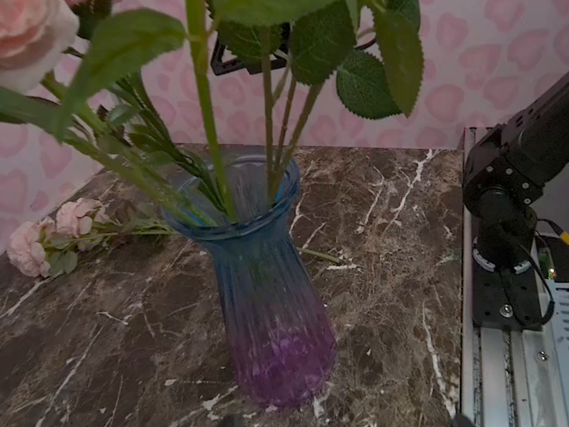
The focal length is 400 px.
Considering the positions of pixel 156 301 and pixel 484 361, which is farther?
pixel 156 301

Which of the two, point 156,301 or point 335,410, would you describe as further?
point 156,301

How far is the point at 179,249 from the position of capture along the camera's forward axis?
616 millimetres

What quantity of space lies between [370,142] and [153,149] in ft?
1.983

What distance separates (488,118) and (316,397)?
1.835 ft

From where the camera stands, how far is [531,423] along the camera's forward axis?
1.060ft

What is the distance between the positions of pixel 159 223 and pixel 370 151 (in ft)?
1.227

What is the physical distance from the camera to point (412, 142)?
2.517 ft

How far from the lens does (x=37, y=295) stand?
608 mm

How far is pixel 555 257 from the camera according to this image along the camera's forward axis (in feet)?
1.417

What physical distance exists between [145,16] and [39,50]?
1.67 inches

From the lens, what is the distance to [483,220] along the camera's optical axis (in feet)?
1.272

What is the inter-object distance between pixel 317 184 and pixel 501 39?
14.85 inches

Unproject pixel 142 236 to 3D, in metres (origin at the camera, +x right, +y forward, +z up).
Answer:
(-0.214, 0.659, -0.034)

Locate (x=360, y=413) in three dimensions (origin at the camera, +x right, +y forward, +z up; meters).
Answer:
(0.073, 0.369, -0.176)

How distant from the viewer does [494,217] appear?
1.237ft

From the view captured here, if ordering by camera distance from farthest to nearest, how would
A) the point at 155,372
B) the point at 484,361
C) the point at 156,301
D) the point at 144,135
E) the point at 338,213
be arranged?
the point at 338,213
the point at 156,301
the point at 155,372
the point at 484,361
the point at 144,135

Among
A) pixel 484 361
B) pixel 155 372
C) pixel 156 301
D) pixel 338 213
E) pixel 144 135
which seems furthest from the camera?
pixel 338 213

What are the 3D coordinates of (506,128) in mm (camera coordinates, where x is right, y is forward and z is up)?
(227, 375, 81)

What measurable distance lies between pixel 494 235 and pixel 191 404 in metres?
0.358

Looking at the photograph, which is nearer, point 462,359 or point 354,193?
point 462,359

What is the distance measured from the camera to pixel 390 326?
0.431 metres

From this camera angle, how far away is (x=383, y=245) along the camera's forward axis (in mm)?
527
